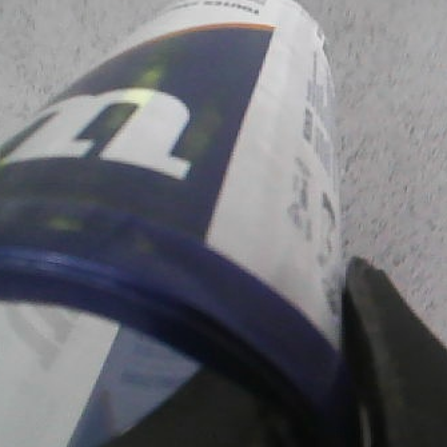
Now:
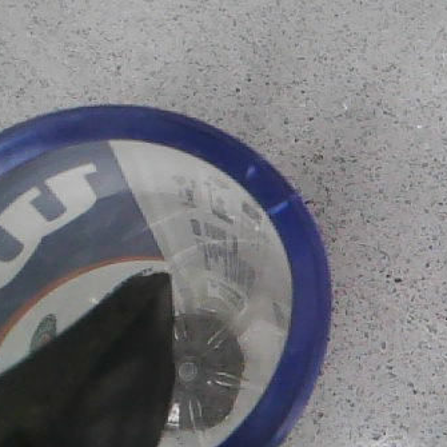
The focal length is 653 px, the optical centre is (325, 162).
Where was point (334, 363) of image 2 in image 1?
[358, 201]
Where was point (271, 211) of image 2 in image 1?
moved
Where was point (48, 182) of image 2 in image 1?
moved
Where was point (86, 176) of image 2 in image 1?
moved
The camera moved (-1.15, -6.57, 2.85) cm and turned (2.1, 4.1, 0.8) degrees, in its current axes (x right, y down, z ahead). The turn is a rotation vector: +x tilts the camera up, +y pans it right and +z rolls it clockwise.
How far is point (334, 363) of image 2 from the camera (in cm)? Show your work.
Same point in image 1: (358, 201)
Lens distortion: small
Corrected for the turn = (358, 201) rotated by (-2.1, -4.1, -0.8) degrees = (312, 225)
Shift in y = 225 − 363 = -138 px
Pixels from centre = 225 − 162 = 63 px
Depth = (focal length × move down − pixels from centre × move ahead) ÷ shift = (653 × (-6.57) − 63 × 2.85) ÷ (-138) = (-4290.21 − 179.55) ÷ (-138) = -4469.76 ÷ (-138) = 32.4 cm
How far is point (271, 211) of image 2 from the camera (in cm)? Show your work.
Same point in image 1: it moved, so can't triangulate
Estimated depth ≈ 13.0 cm
